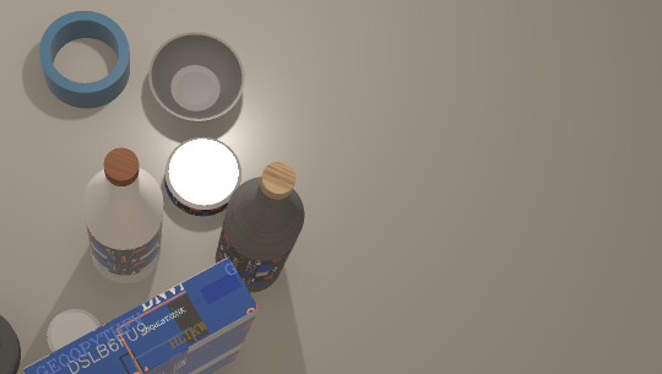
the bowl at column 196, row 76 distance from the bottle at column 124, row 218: 0.32 meters
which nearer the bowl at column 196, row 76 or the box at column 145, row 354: the box
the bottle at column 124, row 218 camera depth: 1.08 meters
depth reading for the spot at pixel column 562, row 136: 1.42 meters
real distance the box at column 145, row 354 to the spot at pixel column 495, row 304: 0.50 meters
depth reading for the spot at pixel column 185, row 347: 0.99 meters
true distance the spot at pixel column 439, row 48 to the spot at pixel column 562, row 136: 0.18 meters
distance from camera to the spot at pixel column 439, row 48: 1.43 meters
